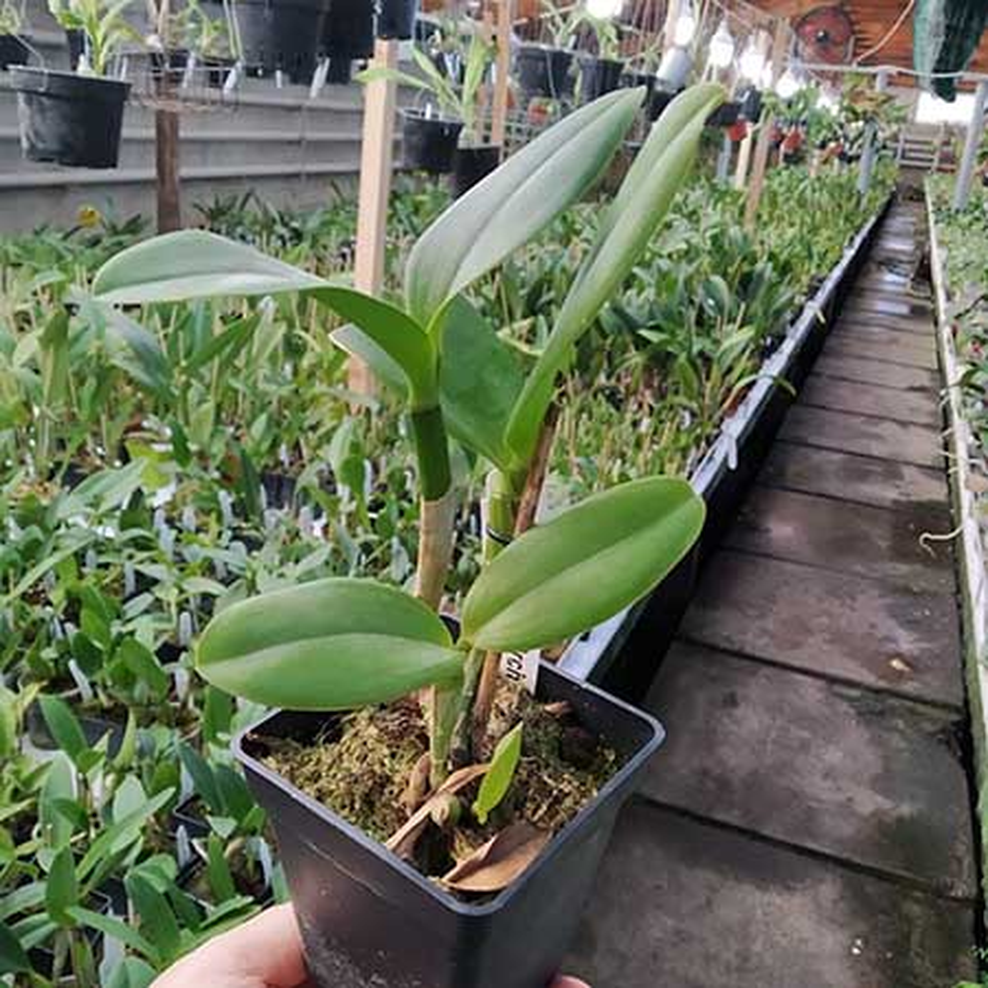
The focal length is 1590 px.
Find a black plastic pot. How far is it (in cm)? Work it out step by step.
Position in the image: (69, 117)
Edge pixels: (12, 86), (119, 141)
Apparent span = sqrt((119 - 12)^2 + (141 - 86)^2) = 120 px
True span ≈ 16.7 cm
Depth = focal length * true span / apparent span = 1590 * 16.7 / 120 = 221.3 cm
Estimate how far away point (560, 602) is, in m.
1.099
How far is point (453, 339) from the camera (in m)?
1.175
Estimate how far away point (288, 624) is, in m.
1.091
